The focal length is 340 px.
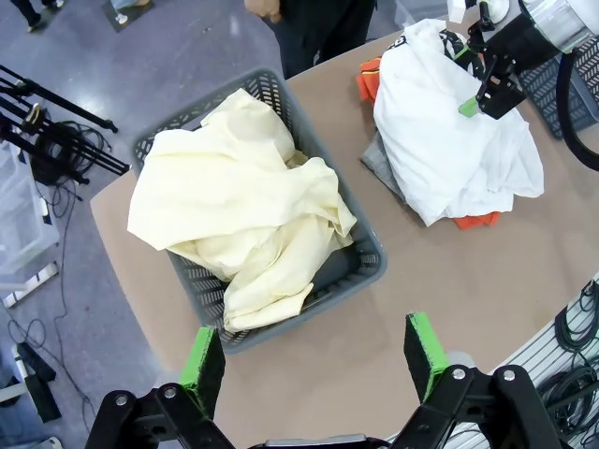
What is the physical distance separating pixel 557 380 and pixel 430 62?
2.451ft

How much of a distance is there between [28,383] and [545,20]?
7.502 ft

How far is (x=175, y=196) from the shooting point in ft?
1.157

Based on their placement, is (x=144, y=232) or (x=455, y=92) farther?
(x=455, y=92)

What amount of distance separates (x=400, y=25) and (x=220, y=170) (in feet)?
5.297

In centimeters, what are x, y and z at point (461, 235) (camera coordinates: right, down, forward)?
(25.8, 1.5, 49.2)

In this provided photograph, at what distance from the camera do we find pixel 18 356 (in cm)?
132.6

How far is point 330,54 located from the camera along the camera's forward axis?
1.118 meters

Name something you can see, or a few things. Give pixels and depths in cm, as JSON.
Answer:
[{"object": "grey garment", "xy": [380, 169], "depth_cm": 49.5}]

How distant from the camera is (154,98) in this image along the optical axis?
58.72 inches

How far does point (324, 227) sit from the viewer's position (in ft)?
1.281

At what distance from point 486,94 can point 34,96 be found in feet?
7.680

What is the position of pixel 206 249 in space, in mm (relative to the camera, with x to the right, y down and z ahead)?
(-105, 27, 382)

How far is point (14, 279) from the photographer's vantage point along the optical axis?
1418 millimetres

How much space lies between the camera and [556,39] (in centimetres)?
23.3

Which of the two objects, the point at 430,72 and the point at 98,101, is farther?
the point at 98,101

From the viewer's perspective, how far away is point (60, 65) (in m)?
1.577

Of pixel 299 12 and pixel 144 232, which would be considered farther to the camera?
pixel 299 12
